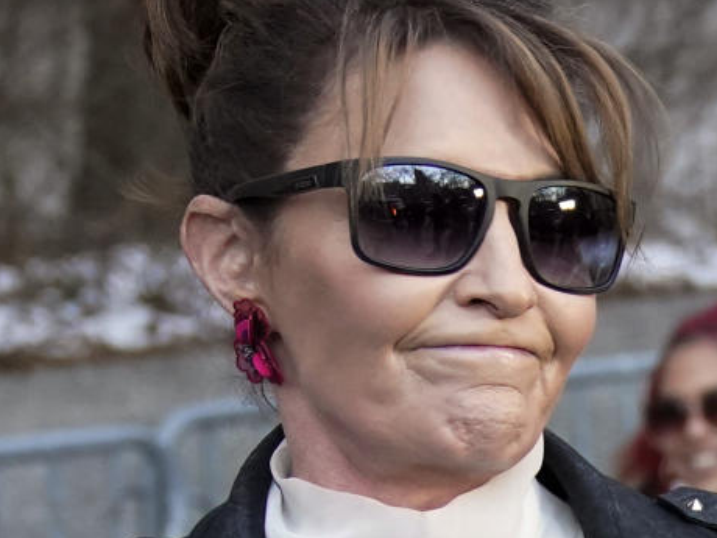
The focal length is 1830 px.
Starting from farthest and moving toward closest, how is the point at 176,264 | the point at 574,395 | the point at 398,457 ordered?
the point at 176,264 → the point at 574,395 → the point at 398,457

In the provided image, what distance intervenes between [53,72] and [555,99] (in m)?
5.14

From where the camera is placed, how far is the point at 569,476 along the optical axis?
203 centimetres

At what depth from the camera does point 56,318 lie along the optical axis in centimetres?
619

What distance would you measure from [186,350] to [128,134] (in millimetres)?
1139

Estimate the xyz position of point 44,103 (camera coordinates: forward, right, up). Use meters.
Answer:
(6.73, -1.14, 0.60)

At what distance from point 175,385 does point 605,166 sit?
13.0ft

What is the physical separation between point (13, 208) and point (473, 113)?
4.86m

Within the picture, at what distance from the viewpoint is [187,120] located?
2.13 metres

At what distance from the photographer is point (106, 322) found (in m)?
6.27

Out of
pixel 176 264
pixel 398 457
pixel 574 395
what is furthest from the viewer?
pixel 176 264

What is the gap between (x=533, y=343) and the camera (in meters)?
1.82

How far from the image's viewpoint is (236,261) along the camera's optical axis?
1.97m

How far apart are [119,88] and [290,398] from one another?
4.96 m

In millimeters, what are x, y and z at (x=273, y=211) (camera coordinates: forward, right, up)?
(1875, -86, 59)

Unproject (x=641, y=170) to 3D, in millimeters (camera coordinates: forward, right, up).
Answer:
(2226, 346, 120)

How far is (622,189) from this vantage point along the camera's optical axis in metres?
1.94

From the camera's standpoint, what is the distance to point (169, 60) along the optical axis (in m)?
2.10

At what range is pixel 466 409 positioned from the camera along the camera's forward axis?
1.77 m

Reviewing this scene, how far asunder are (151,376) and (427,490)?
4.01 m

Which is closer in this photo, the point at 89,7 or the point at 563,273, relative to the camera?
the point at 563,273

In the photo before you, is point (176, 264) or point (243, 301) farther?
point (176, 264)

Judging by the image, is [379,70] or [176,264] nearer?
[379,70]
